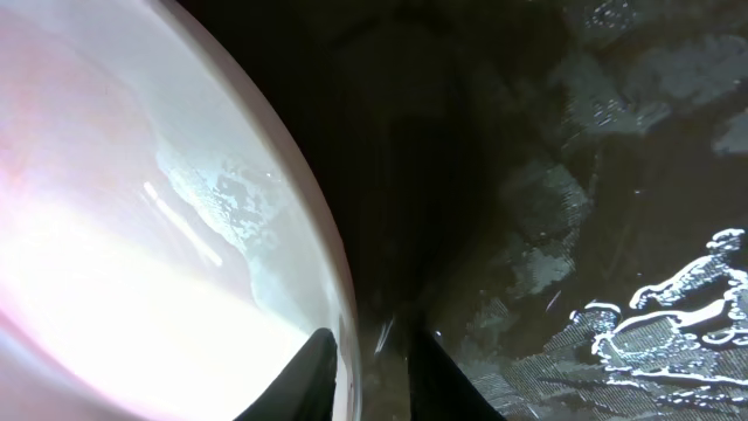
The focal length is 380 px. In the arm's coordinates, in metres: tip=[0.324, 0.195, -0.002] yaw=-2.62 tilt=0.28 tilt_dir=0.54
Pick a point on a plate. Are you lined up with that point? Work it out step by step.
Plate: at (139, 234)
Spot straight below the gripper: (376, 332)
Error right in the image ≈ -0.072 m
Error up in the image ≈ 0.019 m
Image right, in the arm's axes = (cos(yaw), sin(yaw)) = (cos(-2.62), sin(-2.62)) = (-0.867, -0.498)
Image up, in the arm's axes = (-sin(yaw), cos(yaw)) = (0.498, -0.867)
Move = error right × image right + error up × image up = -0.072 × (-0.867, -0.498) + 0.019 × (0.498, -0.867) = (0.072, 0.019) m
New position = tip + move = (0.324, 0.195) + (0.072, 0.019) = (0.396, 0.214) m
Distance to move = √(0.072² + 0.019²) = 0.074 m
Lined up (within 0.02 m)? 0.074 ≥ 0.02, so no
